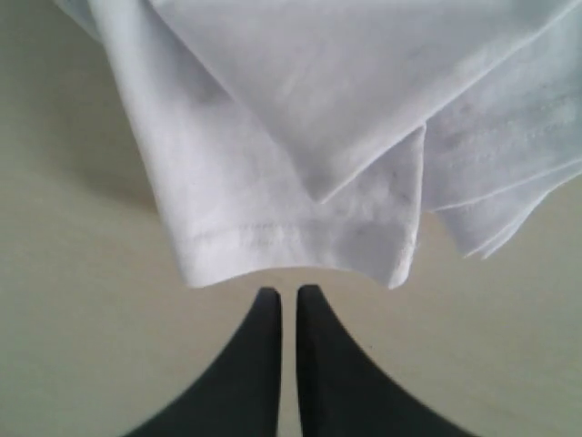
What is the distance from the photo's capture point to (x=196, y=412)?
0.065m

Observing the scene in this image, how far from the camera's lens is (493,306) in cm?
18.7

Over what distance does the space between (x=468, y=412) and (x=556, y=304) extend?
6.3 centimetres

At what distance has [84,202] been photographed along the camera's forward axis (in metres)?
0.197

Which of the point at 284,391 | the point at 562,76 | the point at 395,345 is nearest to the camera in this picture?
the point at 284,391

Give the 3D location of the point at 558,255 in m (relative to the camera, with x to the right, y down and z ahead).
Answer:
(0.105, 0.022, 0.177)

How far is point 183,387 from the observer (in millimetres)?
221

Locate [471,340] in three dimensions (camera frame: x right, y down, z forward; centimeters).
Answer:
(7.7, 6.0, 19.3)

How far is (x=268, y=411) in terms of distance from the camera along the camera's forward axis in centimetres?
6.7

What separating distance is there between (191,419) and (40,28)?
0.170 m

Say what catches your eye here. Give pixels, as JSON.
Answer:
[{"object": "stitched hem", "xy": [291, 240]}]

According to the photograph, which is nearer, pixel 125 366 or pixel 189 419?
pixel 189 419

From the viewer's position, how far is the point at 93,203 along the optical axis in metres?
0.196

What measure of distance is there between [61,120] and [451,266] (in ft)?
0.561

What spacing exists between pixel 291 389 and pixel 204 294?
0.340ft

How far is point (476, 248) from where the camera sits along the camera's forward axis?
0.580ft

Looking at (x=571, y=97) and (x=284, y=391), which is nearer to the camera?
(x=284, y=391)

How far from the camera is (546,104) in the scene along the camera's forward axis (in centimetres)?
15.8
